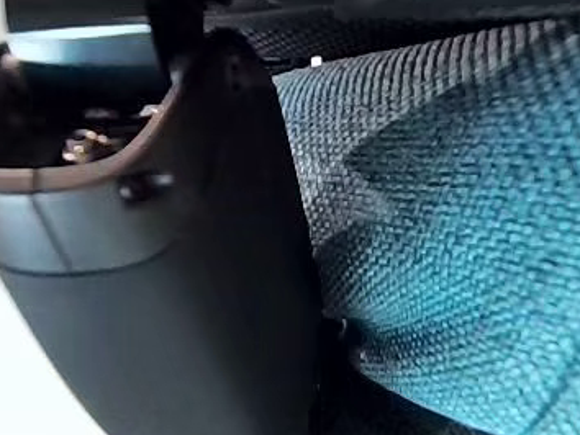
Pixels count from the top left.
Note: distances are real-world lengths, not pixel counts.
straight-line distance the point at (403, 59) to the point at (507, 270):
3.3 cm
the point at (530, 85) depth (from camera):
5.6 cm
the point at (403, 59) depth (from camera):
6.9 cm
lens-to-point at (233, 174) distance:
6.2 cm
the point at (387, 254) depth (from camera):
6.9 cm
